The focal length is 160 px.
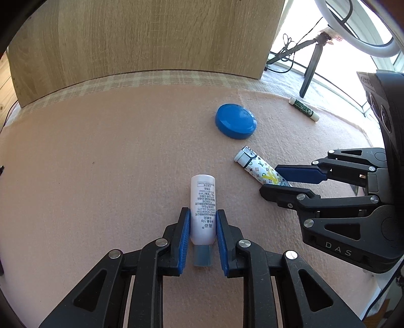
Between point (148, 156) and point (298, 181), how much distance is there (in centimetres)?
15.5

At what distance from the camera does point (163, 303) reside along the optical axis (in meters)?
0.091

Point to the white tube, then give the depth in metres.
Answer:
[202, 209], 0.113 metres

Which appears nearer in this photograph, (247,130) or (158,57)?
(247,130)

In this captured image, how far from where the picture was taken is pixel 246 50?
0.669 ft

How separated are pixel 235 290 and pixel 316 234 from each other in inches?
3.34

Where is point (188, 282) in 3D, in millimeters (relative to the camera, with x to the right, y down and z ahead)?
(-12, 90, 103)

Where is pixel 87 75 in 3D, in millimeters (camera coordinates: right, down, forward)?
(-204, -169, 175)

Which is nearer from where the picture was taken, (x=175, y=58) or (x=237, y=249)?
(x=237, y=249)

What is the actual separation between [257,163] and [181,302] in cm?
14.7

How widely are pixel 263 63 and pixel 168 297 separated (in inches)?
14.37

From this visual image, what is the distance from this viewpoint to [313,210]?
0.087 m

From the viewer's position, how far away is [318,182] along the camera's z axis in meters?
0.122

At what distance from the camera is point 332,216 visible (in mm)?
76

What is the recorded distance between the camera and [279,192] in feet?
0.418

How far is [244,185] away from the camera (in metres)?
0.149

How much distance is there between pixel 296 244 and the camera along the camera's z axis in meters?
0.131

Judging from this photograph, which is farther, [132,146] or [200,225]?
[132,146]
